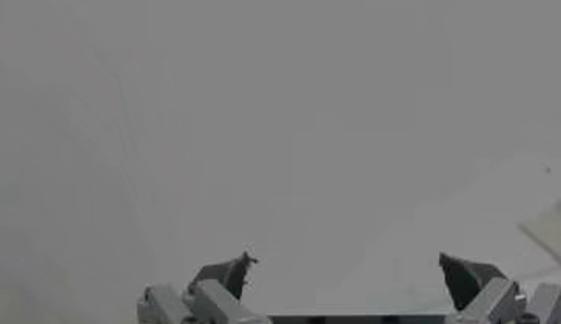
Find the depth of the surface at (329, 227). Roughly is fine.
About 0.64 metres from the camera.
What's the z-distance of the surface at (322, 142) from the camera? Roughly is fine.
The camera is 0.62 metres from the surface at (322, 142).
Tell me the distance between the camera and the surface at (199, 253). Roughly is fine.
About 0.65 metres.
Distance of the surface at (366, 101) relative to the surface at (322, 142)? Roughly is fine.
About 0.07 metres, straight-line.
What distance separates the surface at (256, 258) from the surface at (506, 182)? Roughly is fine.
My estimate is 0.33 metres.
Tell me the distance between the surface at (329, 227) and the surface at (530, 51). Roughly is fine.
Just about 0.33 metres.
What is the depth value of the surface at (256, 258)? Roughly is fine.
Roughly 0.65 metres.
